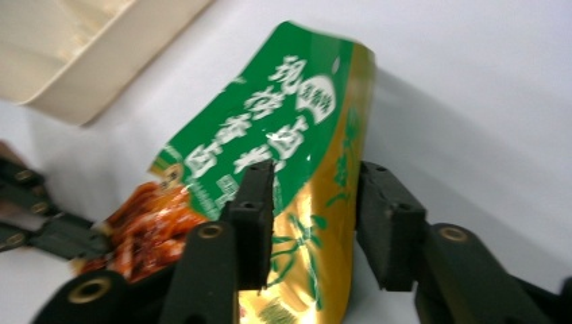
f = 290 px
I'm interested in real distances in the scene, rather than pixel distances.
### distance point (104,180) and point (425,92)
around 25.0 cm

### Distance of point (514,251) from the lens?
around 12.0 cm

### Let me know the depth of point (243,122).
around 19.0 cm

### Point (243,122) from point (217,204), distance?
around 5.5 cm

